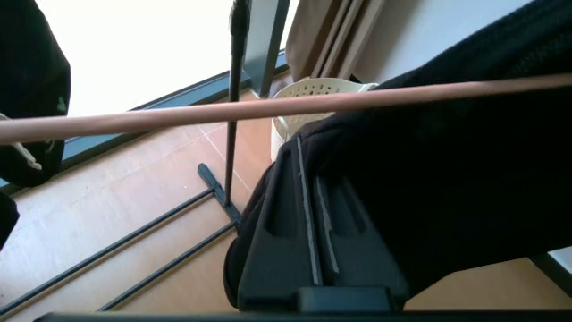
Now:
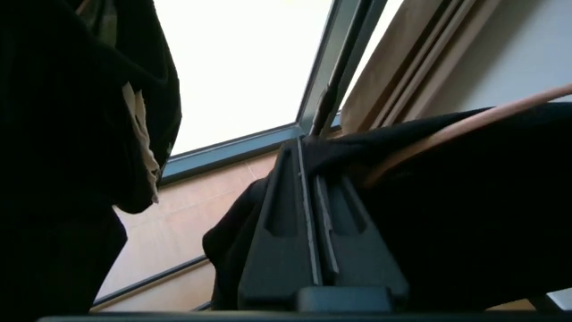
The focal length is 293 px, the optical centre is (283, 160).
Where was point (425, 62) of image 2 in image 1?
out of view
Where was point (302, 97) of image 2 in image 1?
hidden
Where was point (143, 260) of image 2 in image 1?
[91, 234]
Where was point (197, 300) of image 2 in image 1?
[157, 264]
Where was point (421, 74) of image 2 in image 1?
out of view
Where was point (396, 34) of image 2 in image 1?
out of view
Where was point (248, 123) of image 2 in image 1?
[186, 74]
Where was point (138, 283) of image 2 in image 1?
[90, 257]
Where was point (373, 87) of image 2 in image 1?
[313, 16]
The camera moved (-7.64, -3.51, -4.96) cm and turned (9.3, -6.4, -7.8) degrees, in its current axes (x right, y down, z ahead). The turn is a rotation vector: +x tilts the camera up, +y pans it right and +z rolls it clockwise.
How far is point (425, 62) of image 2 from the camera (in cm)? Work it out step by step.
Match in image 1: out of view, so can't triangulate
Depth by eye ≈ 114.4 cm
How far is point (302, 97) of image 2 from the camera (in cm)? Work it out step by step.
Match in image 1: hidden, so can't triangulate
Depth by eye ≈ 152.2 cm
